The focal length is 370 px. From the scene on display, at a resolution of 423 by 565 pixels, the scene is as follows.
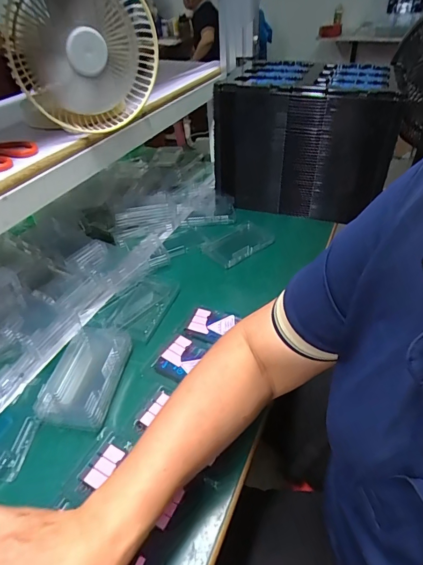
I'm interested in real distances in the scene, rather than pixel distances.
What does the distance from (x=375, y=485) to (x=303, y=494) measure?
1.072 ft

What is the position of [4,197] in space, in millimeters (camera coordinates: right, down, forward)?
(-247, -101, 443)

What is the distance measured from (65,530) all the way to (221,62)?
91.7 centimetres

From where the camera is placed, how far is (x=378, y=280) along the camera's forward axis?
26.2 cm

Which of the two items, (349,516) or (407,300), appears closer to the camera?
(407,300)

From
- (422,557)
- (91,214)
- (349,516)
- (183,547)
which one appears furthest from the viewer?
(91,214)

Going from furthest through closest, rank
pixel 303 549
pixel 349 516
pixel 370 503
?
pixel 303 549, pixel 349 516, pixel 370 503

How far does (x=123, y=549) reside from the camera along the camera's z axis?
0.882 ft

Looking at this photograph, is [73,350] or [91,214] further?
[91,214]

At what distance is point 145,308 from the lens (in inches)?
22.78

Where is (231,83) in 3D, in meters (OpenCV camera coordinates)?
(0.038, -0.371, 0.692)

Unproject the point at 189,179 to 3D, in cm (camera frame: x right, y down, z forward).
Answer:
(-5.3, -24.7, 89.1)

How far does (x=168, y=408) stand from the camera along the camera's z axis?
1.133 feet

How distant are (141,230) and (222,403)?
470mm

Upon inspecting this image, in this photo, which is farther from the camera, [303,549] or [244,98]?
[244,98]

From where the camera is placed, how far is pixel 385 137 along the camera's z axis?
24.81 inches

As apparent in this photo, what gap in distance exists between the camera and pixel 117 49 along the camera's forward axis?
53.1cm

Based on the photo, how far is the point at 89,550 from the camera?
10.33 inches

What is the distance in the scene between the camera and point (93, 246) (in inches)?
25.38

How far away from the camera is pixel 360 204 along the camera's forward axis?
2.348ft

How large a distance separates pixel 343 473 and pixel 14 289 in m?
0.505

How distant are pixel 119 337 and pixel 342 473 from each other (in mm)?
325

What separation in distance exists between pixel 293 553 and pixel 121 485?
0.289 metres
